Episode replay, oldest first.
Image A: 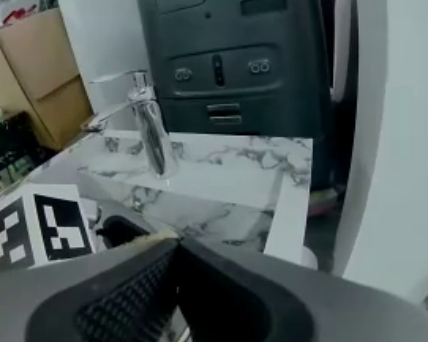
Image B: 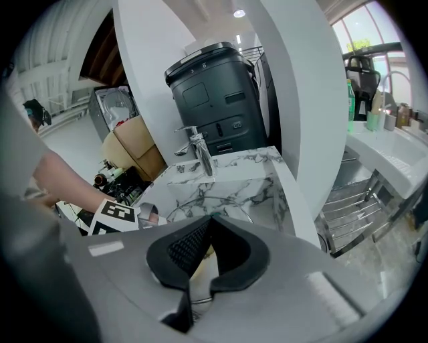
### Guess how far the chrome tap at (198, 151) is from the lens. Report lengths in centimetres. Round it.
Roughly 31 cm

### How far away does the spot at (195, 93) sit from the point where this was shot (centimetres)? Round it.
Roughly 54 cm

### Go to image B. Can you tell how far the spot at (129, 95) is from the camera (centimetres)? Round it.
Roughly 111 cm

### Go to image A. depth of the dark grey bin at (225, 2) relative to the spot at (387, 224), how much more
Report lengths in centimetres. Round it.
Roughly 14 cm

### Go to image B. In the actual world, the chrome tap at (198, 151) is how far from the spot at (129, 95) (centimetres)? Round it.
Roughly 187 cm

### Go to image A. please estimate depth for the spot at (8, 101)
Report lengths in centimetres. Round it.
Roughly 68 cm

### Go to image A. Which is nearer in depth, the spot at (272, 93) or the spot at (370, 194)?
The spot at (370, 194)

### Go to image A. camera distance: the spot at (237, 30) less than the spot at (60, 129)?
Yes

